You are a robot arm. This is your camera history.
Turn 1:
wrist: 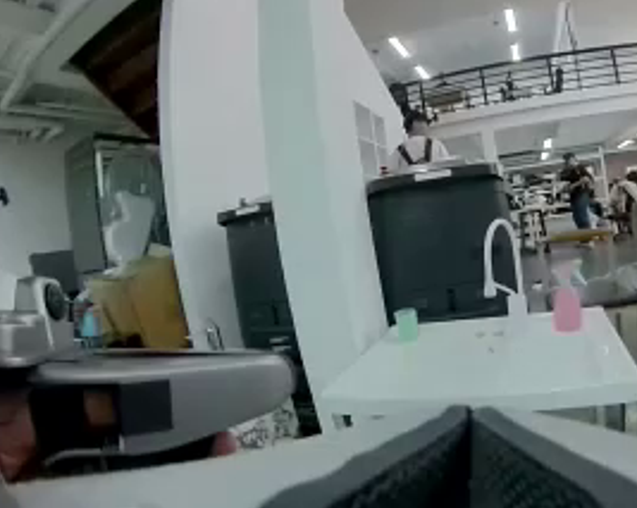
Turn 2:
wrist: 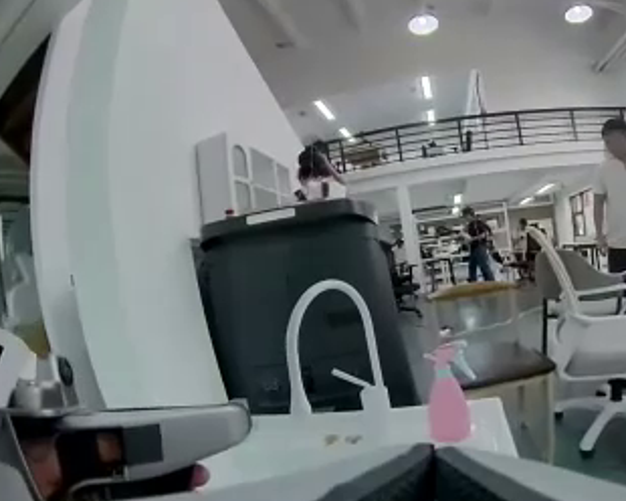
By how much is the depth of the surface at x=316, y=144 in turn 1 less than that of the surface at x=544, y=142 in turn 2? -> 11.9 ft
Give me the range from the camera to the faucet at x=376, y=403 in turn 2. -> 1.8 ft
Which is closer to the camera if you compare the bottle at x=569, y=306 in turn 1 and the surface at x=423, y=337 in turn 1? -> The bottle at x=569, y=306 in turn 1
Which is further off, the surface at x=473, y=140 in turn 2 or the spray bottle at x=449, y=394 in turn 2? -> The surface at x=473, y=140 in turn 2
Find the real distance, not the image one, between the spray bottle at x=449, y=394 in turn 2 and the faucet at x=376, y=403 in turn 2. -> 0.5 ft
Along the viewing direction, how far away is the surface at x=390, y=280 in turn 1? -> 4.3 ft
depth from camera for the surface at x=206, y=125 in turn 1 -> 6.3 ft
